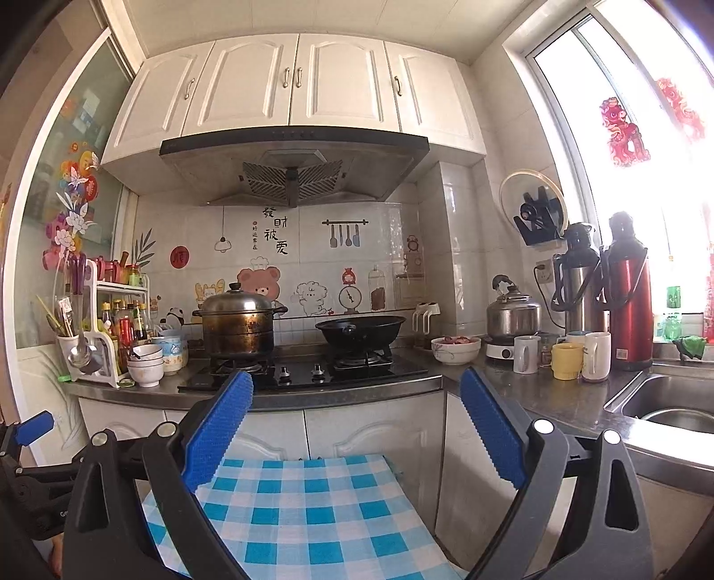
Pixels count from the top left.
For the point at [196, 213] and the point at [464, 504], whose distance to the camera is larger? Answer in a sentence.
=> From the camera's viewpoint, the farther of the point at [196, 213] and the point at [464, 504] is the point at [196, 213].
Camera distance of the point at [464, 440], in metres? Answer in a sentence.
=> Judging by eye, the point at [464, 440] is 0.644 metres from the camera.
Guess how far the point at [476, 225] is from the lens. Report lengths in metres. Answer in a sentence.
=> From the lens, the point at [476, 225] is about 1.114 metres away.
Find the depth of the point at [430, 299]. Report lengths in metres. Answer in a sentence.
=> The distance between the lens and the point at [430, 299] is 1.275 metres.
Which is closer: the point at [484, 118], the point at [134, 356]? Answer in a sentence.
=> Between the point at [484, 118] and the point at [134, 356], the one more in the foreground is the point at [134, 356].
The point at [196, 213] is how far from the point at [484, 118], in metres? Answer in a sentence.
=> The direct distance between the point at [484, 118] and the point at [196, 213] works out to 1.468 metres.
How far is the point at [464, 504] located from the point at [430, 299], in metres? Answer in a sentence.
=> The real-world distance between the point at [464, 504] and the point at [430, 299] is approximately 0.907 metres.
